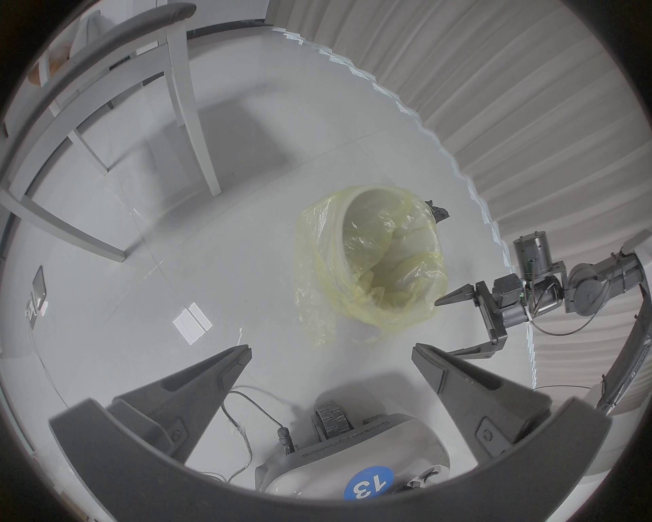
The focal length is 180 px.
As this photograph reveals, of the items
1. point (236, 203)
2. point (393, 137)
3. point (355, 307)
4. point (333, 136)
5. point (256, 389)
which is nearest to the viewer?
point (355, 307)

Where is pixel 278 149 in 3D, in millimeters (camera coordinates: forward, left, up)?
(516, 155, 373)

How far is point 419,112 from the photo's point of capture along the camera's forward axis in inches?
33.53

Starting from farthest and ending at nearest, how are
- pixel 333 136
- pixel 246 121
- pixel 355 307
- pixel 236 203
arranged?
pixel 333 136 > pixel 246 121 > pixel 236 203 > pixel 355 307

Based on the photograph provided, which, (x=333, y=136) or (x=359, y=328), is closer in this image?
(x=359, y=328)

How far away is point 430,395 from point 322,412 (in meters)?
0.503

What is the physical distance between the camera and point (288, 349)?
41.2cm

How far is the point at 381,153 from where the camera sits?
669 mm

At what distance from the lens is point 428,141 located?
2.822 feet

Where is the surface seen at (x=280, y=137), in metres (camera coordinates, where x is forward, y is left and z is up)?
(0.528, 0.156, 0.434)

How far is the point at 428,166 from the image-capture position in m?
0.778

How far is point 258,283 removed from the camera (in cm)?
42.2

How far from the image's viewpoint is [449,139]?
0.812 m

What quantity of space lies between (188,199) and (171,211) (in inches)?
2.28

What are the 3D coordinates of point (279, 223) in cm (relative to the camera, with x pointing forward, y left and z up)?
(46.9, 12.4, 10.5)

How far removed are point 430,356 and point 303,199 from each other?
0.507m

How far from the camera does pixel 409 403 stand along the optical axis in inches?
19.34

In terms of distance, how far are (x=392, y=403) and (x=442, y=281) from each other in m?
0.474

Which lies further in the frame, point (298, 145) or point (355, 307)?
point (298, 145)

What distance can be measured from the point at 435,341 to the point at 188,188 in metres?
0.980

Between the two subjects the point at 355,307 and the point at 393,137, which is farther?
the point at 393,137

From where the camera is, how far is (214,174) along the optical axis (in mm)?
352

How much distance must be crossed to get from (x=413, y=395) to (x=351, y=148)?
0.959 m
